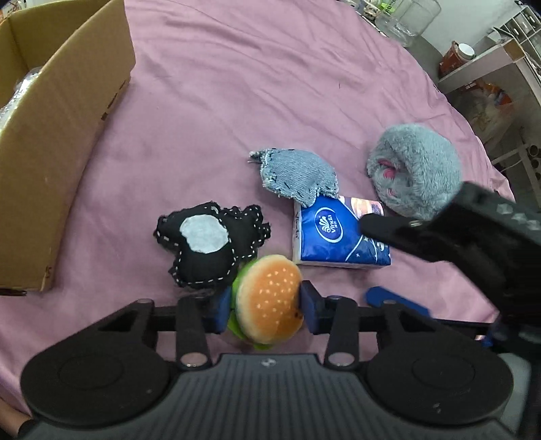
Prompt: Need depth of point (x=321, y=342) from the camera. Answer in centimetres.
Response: 16 centimetres

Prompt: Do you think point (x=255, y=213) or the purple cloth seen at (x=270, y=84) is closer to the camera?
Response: Point (x=255, y=213)

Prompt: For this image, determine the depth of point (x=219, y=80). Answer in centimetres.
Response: 20 centimetres

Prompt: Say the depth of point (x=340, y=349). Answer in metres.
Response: 0.06 metres

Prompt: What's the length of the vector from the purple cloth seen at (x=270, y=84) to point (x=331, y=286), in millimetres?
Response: 190 millimetres

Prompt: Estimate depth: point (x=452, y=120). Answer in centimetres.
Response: 31 centimetres

